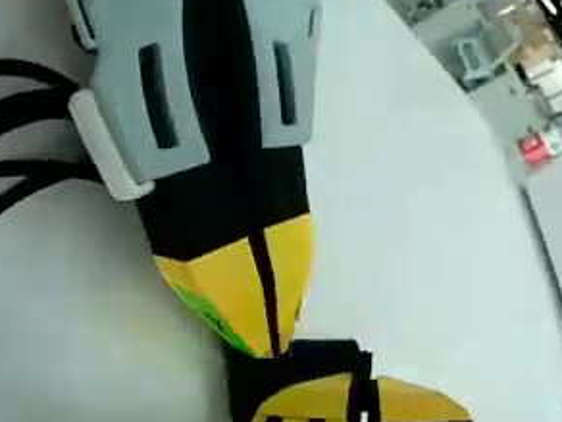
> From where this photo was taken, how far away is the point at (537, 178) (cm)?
65.7
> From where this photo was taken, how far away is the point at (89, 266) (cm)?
11.3
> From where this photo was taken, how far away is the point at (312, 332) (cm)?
16.5
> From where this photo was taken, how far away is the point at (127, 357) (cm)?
10.9
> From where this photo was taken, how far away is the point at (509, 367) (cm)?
29.4
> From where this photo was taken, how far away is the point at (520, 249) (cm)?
48.0
